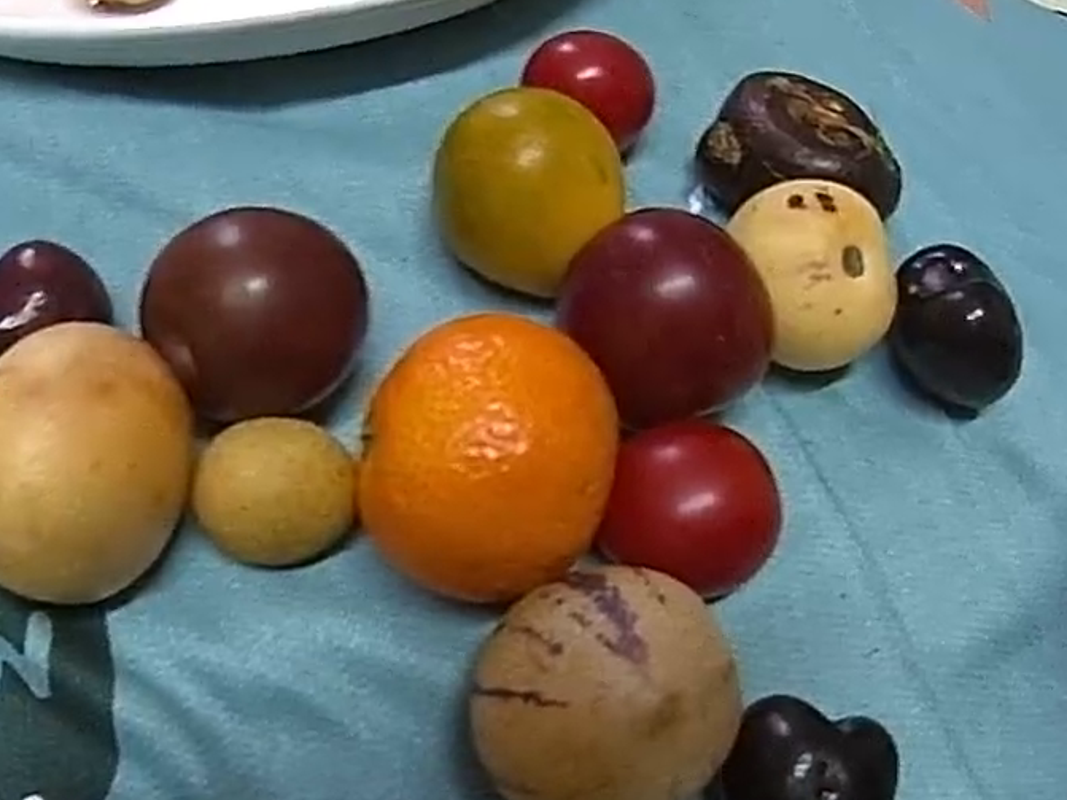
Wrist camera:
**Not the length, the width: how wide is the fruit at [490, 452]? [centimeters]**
Looks like 3.9 cm.

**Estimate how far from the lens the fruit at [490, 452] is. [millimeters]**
It's about 140 mm away.

